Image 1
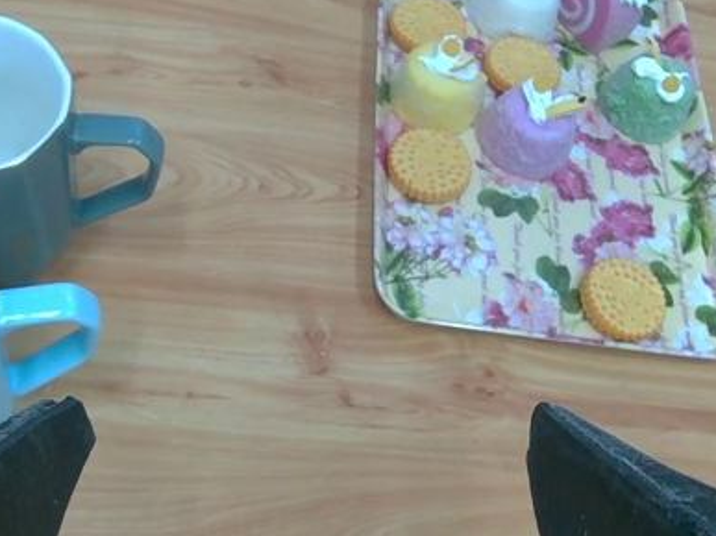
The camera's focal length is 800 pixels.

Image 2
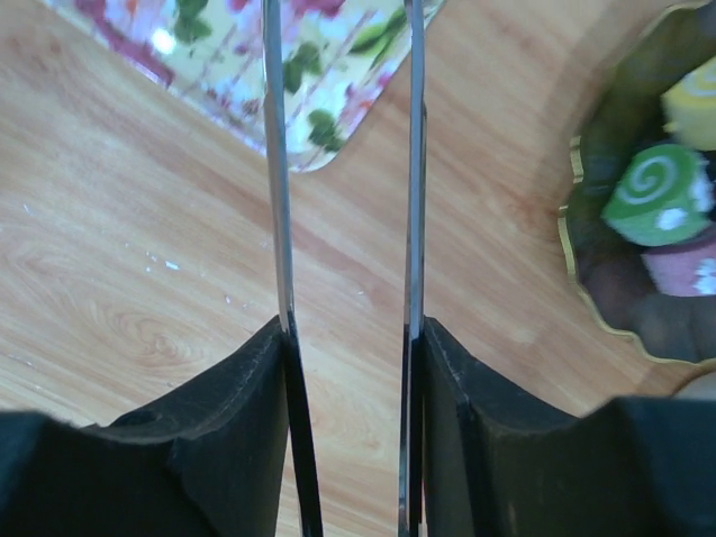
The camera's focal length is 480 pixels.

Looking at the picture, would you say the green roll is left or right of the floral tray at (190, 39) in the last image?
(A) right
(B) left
A
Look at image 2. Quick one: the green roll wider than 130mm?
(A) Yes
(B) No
B
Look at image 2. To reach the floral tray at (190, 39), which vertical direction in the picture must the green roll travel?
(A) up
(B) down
A
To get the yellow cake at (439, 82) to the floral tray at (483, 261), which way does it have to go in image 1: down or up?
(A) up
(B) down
B
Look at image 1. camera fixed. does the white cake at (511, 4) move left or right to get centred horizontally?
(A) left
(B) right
A
